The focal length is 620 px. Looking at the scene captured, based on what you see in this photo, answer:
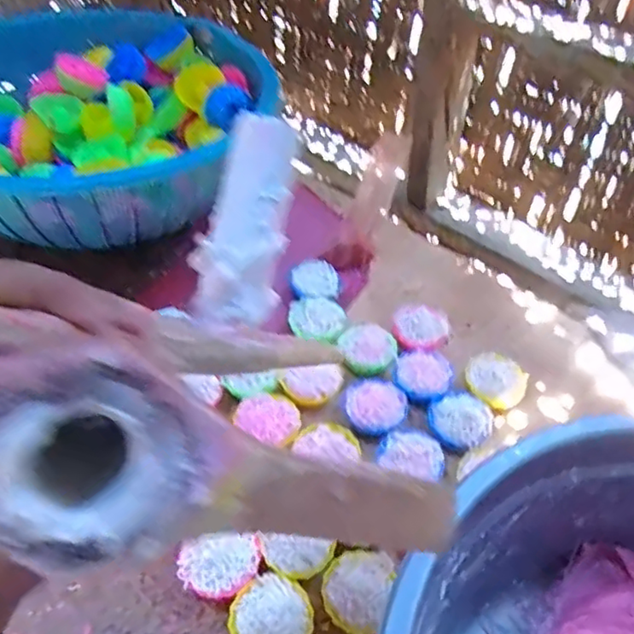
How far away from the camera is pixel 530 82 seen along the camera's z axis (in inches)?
31.22

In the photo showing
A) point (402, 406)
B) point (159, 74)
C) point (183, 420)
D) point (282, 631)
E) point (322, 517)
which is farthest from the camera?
point (159, 74)

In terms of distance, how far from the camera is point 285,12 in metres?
0.991

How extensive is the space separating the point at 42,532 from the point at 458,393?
47.6 cm

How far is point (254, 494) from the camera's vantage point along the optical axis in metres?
0.205

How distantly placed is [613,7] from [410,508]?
716 mm

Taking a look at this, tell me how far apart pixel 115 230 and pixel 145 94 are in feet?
0.784

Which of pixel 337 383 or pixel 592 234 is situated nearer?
pixel 337 383

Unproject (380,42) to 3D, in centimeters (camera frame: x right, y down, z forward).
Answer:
(9.3, -40.3, 92.0)

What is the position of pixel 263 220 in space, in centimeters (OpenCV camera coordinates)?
(-2.6, -4.6, 30.3)

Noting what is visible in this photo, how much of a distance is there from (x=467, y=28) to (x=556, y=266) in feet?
1.093

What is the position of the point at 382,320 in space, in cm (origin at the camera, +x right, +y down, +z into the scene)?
(7.9, 0.4, 74.2)

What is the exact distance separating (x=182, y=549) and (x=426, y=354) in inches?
12.00

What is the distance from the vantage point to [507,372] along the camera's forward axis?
2.040ft

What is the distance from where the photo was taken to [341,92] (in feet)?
3.233

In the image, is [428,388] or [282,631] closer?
[282,631]

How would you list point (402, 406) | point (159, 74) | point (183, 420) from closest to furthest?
point (183, 420), point (402, 406), point (159, 74)

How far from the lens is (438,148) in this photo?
86.2cm

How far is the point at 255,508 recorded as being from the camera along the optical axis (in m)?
0.206

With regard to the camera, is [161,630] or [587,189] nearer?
[161,630]

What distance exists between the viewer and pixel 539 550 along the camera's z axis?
18.73 inches

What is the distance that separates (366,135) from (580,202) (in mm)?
351

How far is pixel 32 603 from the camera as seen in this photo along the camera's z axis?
476 mm
